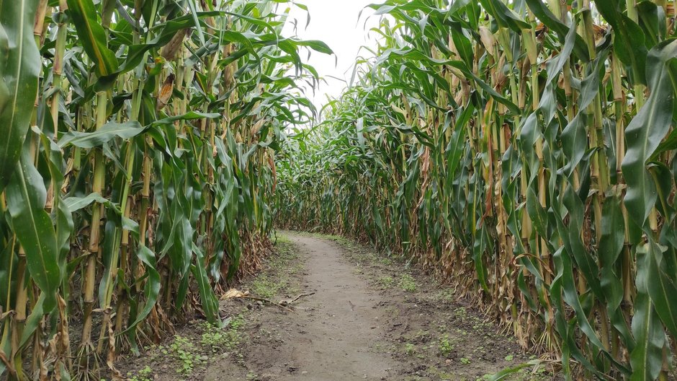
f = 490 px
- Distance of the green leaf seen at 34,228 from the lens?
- 1563 millimeters
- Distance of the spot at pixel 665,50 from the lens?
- 1517 millimeters
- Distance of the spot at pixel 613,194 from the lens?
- 1822 millimeters
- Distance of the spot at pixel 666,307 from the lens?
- 1568 millimeters
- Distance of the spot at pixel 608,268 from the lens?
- 1796 millimeters
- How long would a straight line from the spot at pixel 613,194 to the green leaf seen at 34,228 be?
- 2023 millimeters
